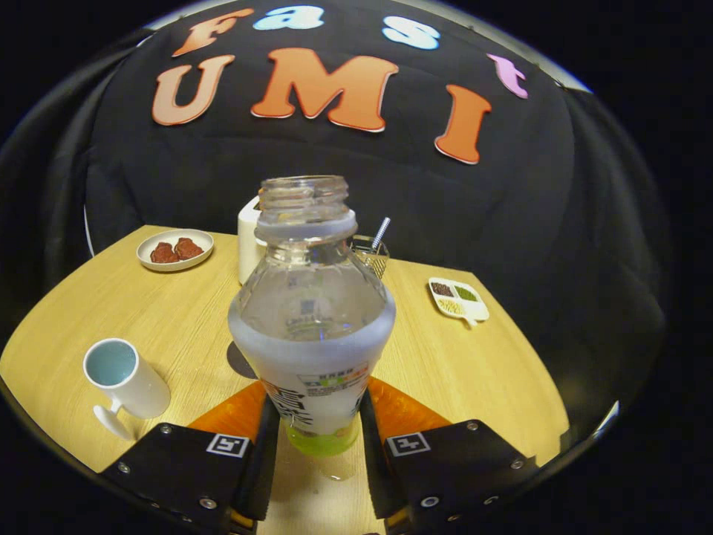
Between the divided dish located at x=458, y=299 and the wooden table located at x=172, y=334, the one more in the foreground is the wooden table.
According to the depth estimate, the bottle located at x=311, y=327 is 2.7 inches from the camera.
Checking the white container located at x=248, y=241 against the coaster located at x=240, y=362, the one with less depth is the coaster.
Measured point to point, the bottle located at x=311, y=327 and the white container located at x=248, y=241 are 14.1 inches apart.
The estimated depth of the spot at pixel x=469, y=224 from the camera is 26.8 inches.
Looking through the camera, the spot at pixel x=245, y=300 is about 3.0 inches away.
